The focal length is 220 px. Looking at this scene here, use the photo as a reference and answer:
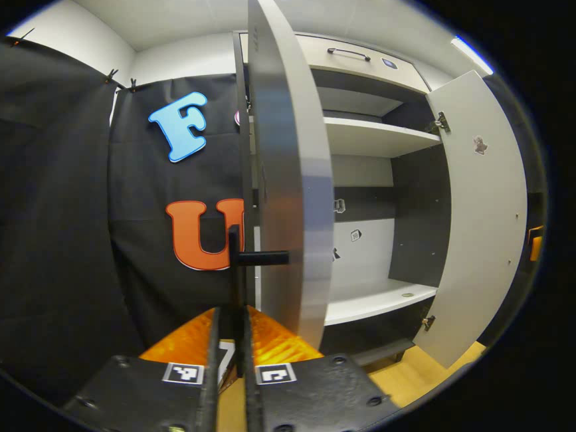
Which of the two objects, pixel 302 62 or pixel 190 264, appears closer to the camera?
pixel 302 62

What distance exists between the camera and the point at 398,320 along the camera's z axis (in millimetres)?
553

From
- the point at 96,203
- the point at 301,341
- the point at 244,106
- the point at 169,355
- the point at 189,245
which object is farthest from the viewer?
the point at 189,245

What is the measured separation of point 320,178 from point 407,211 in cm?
64.1

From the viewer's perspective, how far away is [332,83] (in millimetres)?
411

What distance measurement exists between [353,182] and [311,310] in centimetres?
60.9

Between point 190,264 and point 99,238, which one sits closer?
point 99,238

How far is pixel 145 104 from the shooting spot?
2.165ft

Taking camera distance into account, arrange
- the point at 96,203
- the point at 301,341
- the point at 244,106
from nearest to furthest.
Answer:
1. the point at 301,341
2. the point at 244,106
3. the point at 96,203

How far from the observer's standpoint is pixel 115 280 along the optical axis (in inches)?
22.33

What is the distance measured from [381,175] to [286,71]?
661 millimetres

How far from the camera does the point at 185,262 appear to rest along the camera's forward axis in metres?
0.735

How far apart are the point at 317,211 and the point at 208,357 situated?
0.289 feet

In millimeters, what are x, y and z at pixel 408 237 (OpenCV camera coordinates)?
(396, 74, 605)

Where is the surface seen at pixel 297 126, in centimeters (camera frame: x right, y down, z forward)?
(0.7, -4.7, 9.1)

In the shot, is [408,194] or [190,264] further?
[190,264]

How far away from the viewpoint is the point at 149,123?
0.679 metres

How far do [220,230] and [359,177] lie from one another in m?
0.539

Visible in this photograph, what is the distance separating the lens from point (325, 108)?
0.607 meters

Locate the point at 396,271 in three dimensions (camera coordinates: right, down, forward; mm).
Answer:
(394, 212, 661)

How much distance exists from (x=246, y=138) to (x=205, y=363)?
0.320 metres

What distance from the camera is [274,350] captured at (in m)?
0.080

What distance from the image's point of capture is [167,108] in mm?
693
